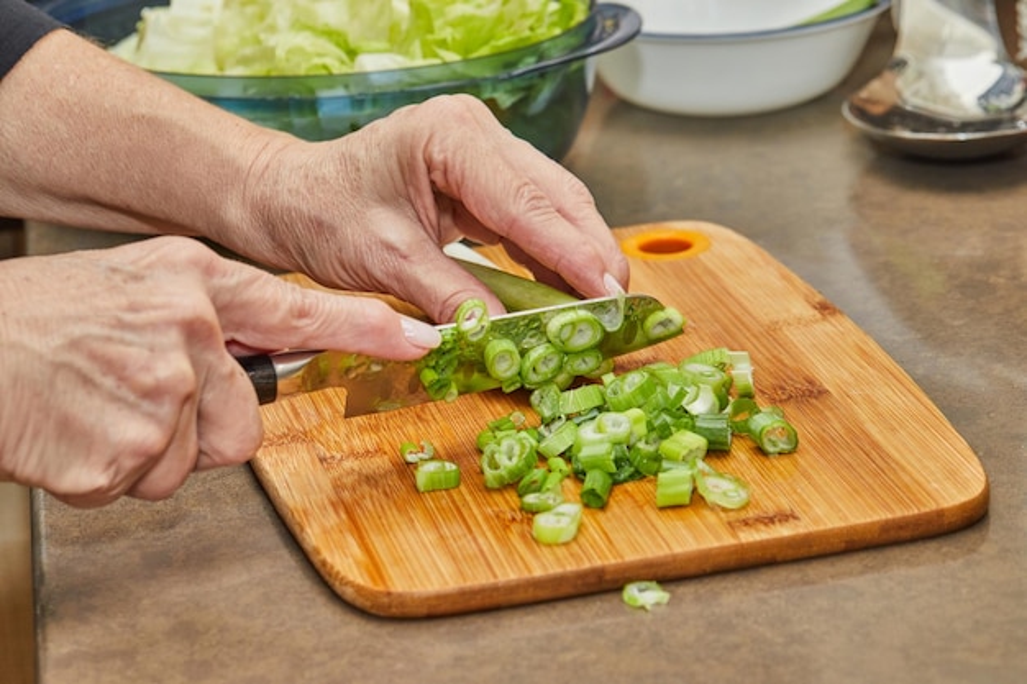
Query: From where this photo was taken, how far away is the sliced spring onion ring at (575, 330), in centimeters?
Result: Depth: 85.2 cm.
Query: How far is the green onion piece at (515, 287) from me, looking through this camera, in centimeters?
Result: 89.4 cm.
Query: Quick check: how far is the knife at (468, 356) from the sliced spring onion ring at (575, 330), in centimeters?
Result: Roughly 4.3 cm in a straight line.
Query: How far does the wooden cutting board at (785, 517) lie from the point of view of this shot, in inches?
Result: The camera is 31.0 in from the wooden cutting board at (785, 517).
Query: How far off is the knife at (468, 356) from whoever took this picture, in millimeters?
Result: Maybe 839 mm.
